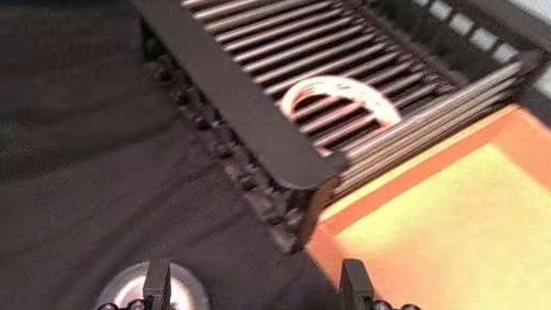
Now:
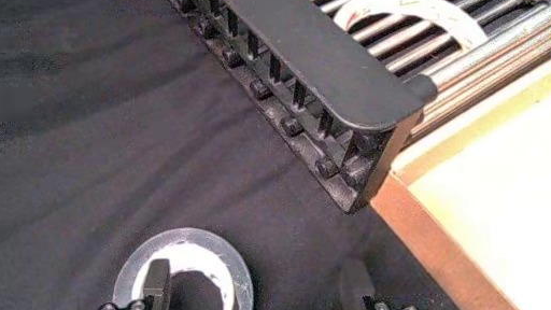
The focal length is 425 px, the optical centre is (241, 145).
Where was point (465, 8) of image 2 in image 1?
[387, 93]
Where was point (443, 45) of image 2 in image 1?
[368, 123]
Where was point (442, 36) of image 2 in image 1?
[368, 115]
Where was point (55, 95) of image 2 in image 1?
[47, 145]
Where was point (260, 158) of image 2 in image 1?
[220, 207]
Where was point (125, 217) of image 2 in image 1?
[104, 252]
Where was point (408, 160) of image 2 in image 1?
[332, 214]
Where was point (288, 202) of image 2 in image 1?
[240, 244]
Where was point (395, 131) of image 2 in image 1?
[317, 192]
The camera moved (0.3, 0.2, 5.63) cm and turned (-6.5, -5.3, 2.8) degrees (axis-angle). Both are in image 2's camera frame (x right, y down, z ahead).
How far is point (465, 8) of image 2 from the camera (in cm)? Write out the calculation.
In image 1: (387, 93)
Lens distortion: small
Without the rotation = (387, 93) rotated by (6.5, 5.3, -2.8) degrees = (432, 32)
Disparity in x = 432 - 465 = -33 px
Pixels from centre = 432 - 241 = 191 px
Depth = (focal length * move right - pixels from centre * move ahead) / disparity = (425 * 0.3 - 191 * 5.63) / (-33) = (127.5 - 1075.33) / (-33) = -947.83 / (-33) = 28.7 cm
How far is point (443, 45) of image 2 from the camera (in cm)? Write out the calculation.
In image 1: (368, 123)
Lens distortion: small
Without the rotation = (368, 123) rotated by (6.5, 5.3, -2.8) degrees = (412, 65)
Disparity in x = 412 - 443 = -31 px
Pixels from centre = 412 - 241 = 171 px
Depth = (focal length * move right - pixels from centre * move ahead) / disparity = (425 * 0.3 - 171 * 5.63) / (-31) = (127.5 - 962.73) / (-31) = -835.23 / (-31) = 26.9 cm
